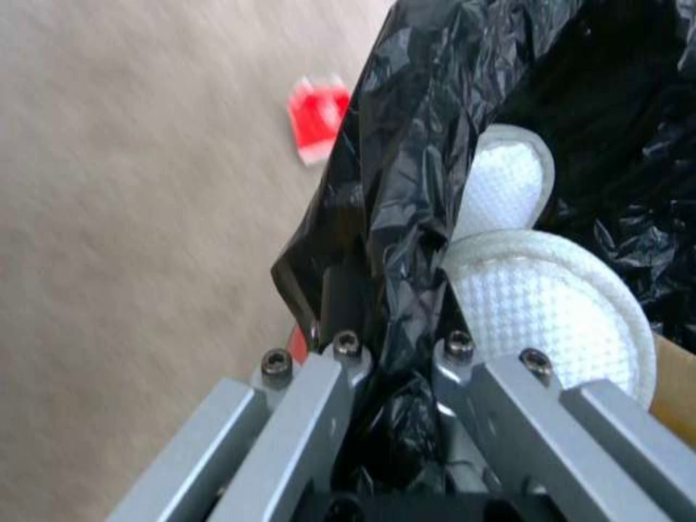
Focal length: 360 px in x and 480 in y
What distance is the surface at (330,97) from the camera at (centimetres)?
About 64.2 cm from the camera.
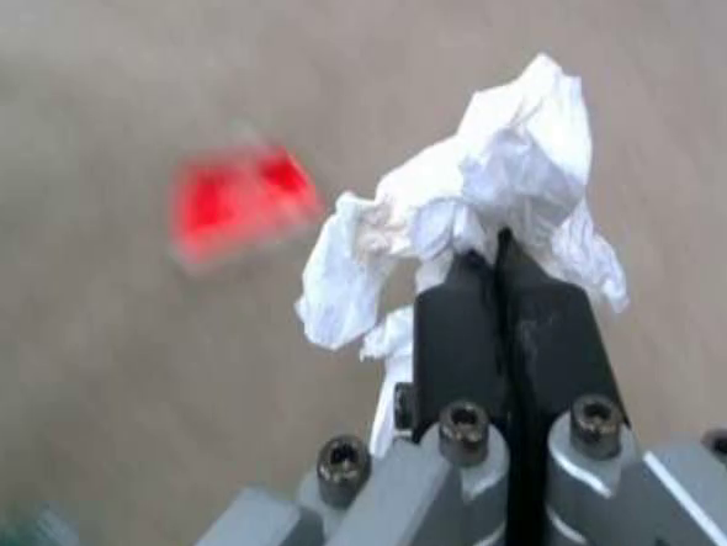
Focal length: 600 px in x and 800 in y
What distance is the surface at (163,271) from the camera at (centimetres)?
About 68.5 cm from the camera.
